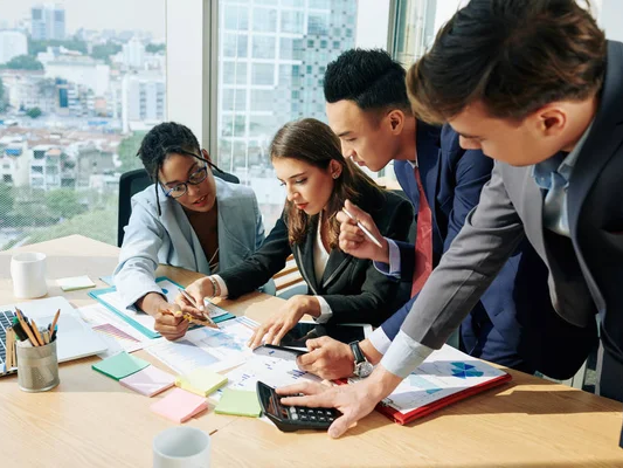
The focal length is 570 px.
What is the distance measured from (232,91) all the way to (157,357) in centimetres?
220

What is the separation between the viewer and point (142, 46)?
3.01 m

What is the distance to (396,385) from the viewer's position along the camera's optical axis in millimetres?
1136

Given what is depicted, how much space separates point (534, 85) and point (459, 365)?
2.46 ft

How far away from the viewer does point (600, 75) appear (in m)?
0.79

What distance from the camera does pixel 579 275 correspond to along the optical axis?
1051mm

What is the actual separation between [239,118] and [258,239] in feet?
4.12

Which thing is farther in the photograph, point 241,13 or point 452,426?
point 241,13

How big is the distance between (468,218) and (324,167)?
68 cm

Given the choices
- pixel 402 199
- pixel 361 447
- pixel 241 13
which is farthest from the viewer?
pixel 241 13

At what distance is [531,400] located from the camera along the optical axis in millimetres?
1184

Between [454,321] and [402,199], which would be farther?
[402,199]

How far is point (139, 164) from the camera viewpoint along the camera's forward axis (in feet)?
10.0

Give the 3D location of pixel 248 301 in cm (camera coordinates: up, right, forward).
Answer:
(-20, -19, 172)

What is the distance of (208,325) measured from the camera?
1.51 m

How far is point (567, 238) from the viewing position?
1.01 metres

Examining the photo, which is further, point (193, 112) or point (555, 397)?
point (193, 112)

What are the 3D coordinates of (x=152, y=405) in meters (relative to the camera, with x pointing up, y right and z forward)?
(-0.34, -0.31, 1.13)

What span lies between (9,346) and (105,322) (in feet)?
1.02

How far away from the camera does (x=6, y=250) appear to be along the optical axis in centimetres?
207

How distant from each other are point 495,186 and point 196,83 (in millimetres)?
2365

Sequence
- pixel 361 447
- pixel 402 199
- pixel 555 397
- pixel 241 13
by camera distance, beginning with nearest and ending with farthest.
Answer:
pixel 361 447 → pixel 555 397 → pixel 402 199 → pixel 241 13

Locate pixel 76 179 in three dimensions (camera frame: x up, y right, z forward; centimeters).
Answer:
(27, -117, 286)
